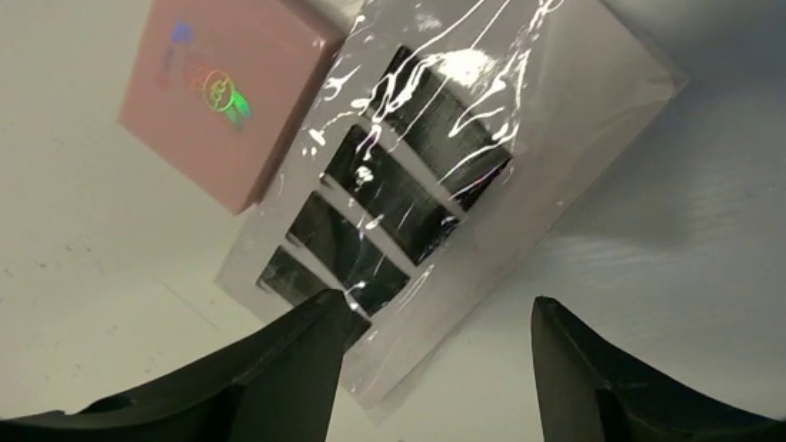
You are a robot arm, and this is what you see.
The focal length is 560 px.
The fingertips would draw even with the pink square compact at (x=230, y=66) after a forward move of 6.3 cm.
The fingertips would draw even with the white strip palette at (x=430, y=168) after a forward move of 4.4 cm.
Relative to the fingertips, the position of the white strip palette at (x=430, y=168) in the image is higher.
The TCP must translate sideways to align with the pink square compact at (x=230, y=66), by 6.2 cm left.
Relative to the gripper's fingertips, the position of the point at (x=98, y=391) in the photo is lower.
